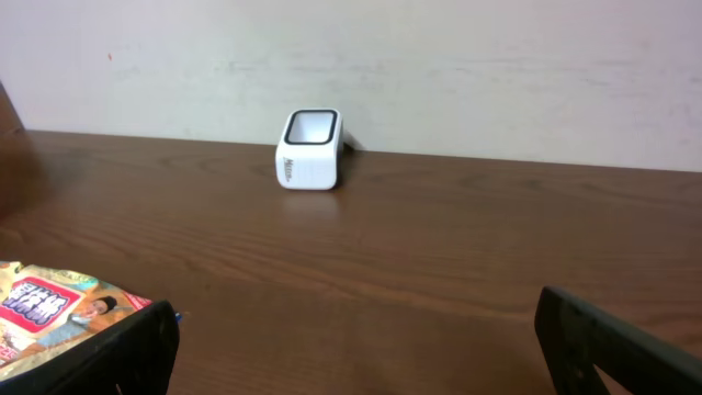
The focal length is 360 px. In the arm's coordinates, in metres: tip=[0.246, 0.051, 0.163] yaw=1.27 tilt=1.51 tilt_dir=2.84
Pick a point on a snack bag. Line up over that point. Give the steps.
Snack bag: at (59, 306)
Spot straight below the gripper: below the picture
Error right in the picture ≈ -0.248 m
Error up in the picture ≈ 0.148 m
Picture right, in the arm's axes = (cos(yaw), sin(yaw)) = (cos(1.27), sin(1.27)) = (0.296, 0.955)
Picture up, in the arm's axes = (-sin(yaw), cos(yaw)) = (-0.955, 0.296)
Move = error right * picture right + error up * picture up = -0.248 * (0.296, 0.955) + 0.148 * (-0.955, 0.296) = (-0.215, -0.193) m
New position = tip + move = (0.246, 0.051) + (-0.215, -0.193) = (0.031, -0.142) m
Distance to move = sqrt((-0.215)^2 + (-0.193)^2) = 0.289 m
Lined up to begin with (within 0.02 m)? 0.289 >= 0.02, so no
